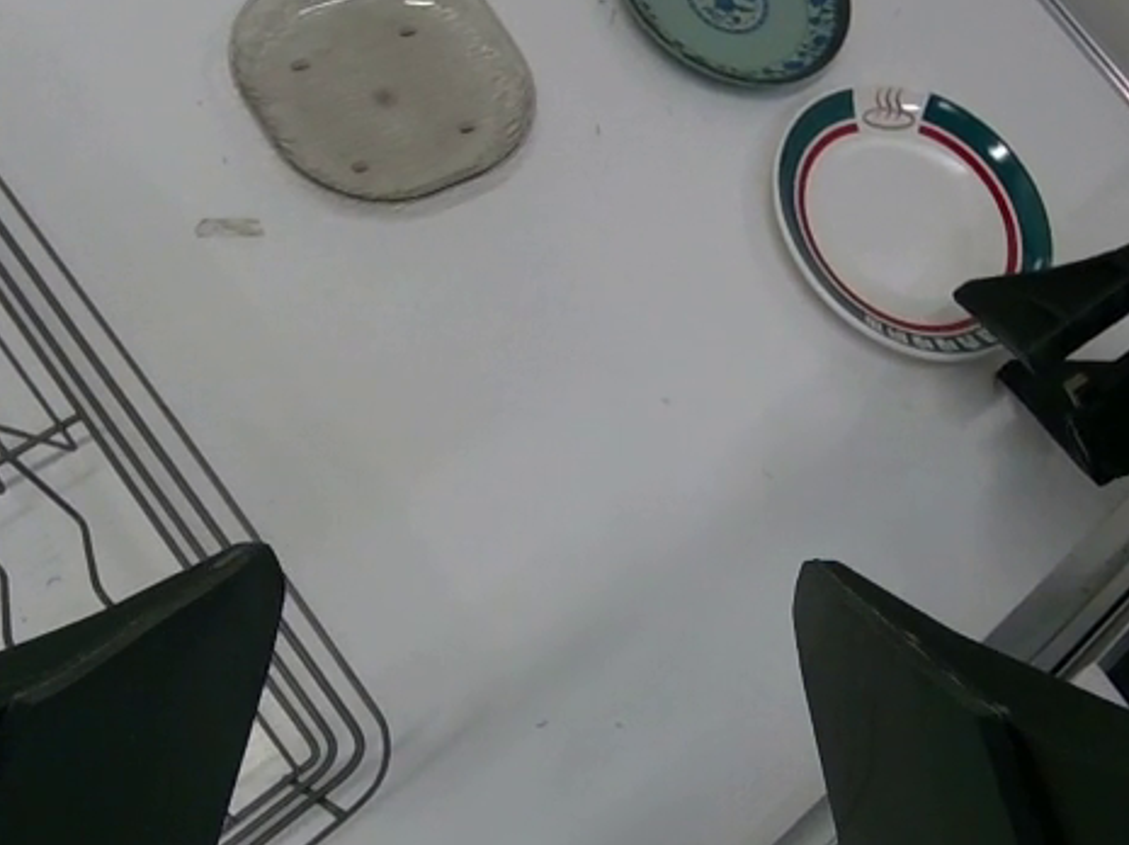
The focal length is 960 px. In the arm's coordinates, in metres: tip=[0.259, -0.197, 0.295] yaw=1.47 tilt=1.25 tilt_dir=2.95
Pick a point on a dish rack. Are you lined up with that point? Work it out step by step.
Dish rack: at (1, 479)
Spot straight below the gripper: (392, 725)
Offset right in the picture ≈ -0.170 m
Offset up in the picture ≈ 0.094 m
Picture right, in the arm's axes = (cos(yaw), sin(yaw)) = (cos(1.47), sin(1.47)) = (0.101, 0.995)
Picture up, in the arm's axes = (-sin(yaw), cos(yaw)) = (-0.995, 0.101)
Move = offset right · picture right + offset up · picture up = -0.170 · (0.101, 0.995) + 0.094 · (-0.995, 0.101) = (-0.111, -0.160) m
Target = tip + move = (0.259, -0.197) + (-0.111, -0.160) = (0.148, -0.357) m
Distance to move = √((-0.111)² + (-0.160)²) = 0.195 m
Lined up (within 0.02 m)? 0.195 ≥ 0.02, so no
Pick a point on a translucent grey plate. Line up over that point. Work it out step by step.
Translucent grey plate: at (379, 69)
Spot straight below the gripper: (392, 725)
Offset right in the picture ≈ -0.032 m
Offset up in the picture ≈ 0.333 m
Picture right, in the arm's axes = (cos(yaw), sin(yaw)) = (cos(1.47), sin(1.47)) = (0.101, 0.995)
Picture up, in the arm's axes = (-sin(yaw), cos(yaw)) = (-0.995, 0.101)
Move = offset right · picture right + offset up · picture up = -0.032 · (0.101, 0.995) + 0.333 · (-0.995, 0.101) = (-0.335, 0.002) m
Target = tip + move = (0.259, -0.197) + (-0.335, 0.002) = (-0.076, -0.195) m
Distance to move = √((-0.335)² + 0.002²) = 0.335 m
Lined up already (within 0.02 m)? 0.335 ≥ 0.02, so no
